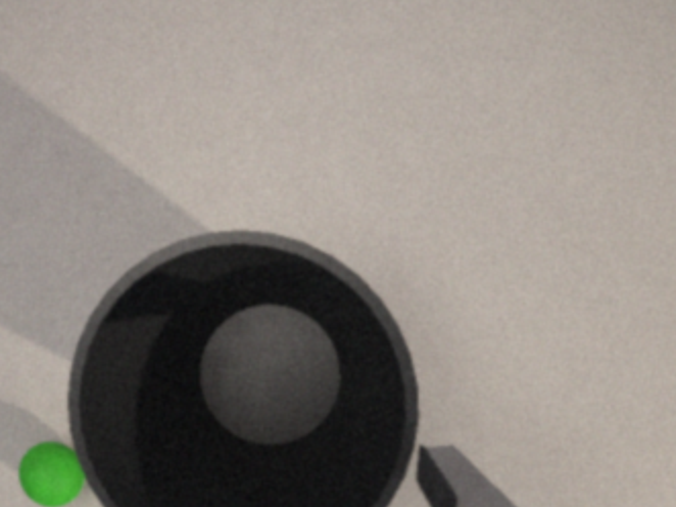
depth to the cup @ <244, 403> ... 22 centimetres
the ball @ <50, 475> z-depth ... 19 centimetres
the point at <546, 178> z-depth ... 23 centimetres
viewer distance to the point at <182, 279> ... 15 centimetres
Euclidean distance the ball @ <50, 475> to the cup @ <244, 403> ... 8 centimetres
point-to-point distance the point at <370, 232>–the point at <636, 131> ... 12 centimetres
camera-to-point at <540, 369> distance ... 22 centimetres
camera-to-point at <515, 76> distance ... 24 centimetres
